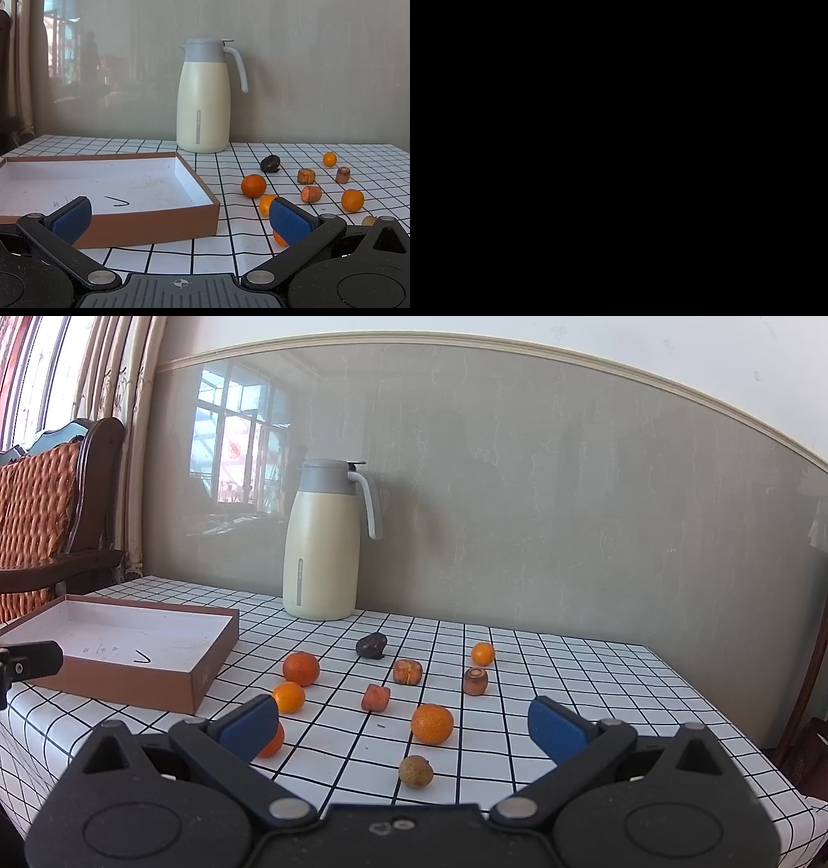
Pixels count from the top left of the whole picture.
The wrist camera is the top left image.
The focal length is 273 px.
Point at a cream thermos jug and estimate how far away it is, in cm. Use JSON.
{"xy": [203, 104], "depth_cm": 61.7}
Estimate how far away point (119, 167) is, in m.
0.481
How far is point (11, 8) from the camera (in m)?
0.666
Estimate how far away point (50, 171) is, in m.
0.448
